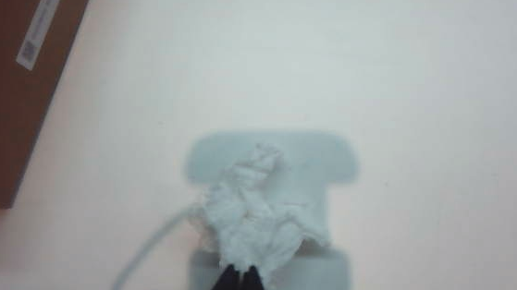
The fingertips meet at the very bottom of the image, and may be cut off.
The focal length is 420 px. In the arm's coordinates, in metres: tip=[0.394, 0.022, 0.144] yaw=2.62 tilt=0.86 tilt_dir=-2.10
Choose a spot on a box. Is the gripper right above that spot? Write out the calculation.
Box: pixel (31, 37)
Where the gripper would land: (261, 268)
Offset right in the picture ≈ -0.111 m
Offset up in the picture ≈ 0.100 m
Picture right, in the arm's axes = (cos(yaw), sin(yaw)) = (cos(2.62), sin(2.62)) = (-0.867, 0.498)
Picture up, in the arm's axes = (-sin(yaw), cos(yaw)) = (-0.498, -0.867)
Move = offset right × picture right + offset up × picture up = -0.111 × (-0.867, 0.498) + 0.100 × (-0.498, -0.867) = (0.046, -0.142) m
Goal = tip + move = (0.394, 0.022) + (0.046, -0.142) = (0.440, -0.120) m
Distance to move = √(0.046² + (-0.142)²) = 0.149 m
Lined up (within 0.02 m)? 0.149 ≥ 0.02, so no
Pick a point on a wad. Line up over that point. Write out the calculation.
Wad: pixel (252, 218)
Where the gripper would land: (261, 268)
Offset right in the picture ≈ -0.005 m
Offset up in the picture ≈ 0.020 m
Picture right, in the arm's axes = (cos(yaw), sin(yaw)) = (cos(2.62), sin(2.62)) = (-0.867, 0.498)
Picture up, in the arm's axes = (-sin(yaw), cos(yaw)) = (-0.498, -0.867)
Move = offset right × picture right + offset up × picture up = -0.005 × (-0.867, 0.498) + 0.020 × (-0.498, -0.867) = (-0.006, -0.020) m
Goal = tip + move = (0.394, 0.022) + (-0.006, -0.020) = (0.388, 0.002) m
Distance to move = √((-0.006)² + (-0.020)²) = 0.021 m
Lined up already (within 0.02 m)? 0.021 ≥ 0.02, so no
